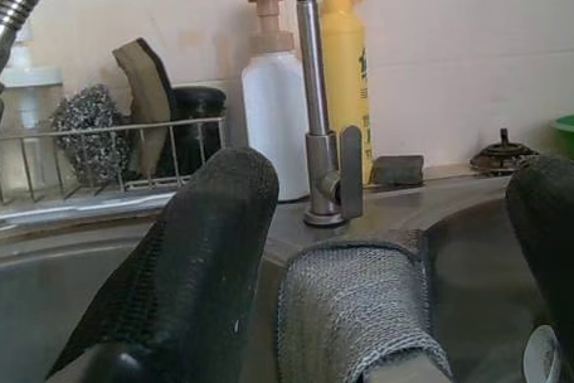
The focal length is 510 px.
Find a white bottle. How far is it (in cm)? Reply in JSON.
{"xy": [273, 86], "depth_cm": 45.5}
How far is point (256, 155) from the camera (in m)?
0.100
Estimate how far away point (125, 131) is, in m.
0.428
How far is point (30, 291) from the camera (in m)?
0.385
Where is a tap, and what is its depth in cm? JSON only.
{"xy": [335, 182], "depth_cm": 39.5}
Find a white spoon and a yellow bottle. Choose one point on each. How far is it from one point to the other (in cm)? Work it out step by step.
White spoon: pixel (541, 354), depth ≈ 46.4 cm
Yellow bottle: pixel (340, 27), depth ≈ 48.5 cm
Difference across the image ≈ 35.3 cm
Depth difference = 48.5 - 46.4 = 2.1 cm
Straight-line distance = √(difference across the image² + depth difference²) = √(35.3² + 2.1²) = 35.4 cm
